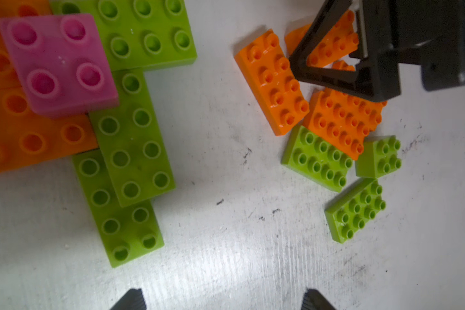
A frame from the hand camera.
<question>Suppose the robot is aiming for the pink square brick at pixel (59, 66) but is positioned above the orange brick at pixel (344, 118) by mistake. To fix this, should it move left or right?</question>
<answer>Left.</answer>
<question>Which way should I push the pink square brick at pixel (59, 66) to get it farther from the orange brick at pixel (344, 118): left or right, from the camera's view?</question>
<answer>Left.</answer>
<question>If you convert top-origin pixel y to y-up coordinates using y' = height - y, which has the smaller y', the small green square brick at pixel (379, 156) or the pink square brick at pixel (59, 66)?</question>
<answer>The small green square brick.</answer>
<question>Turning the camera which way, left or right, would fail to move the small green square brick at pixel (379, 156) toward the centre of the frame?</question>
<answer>Left.</answer>
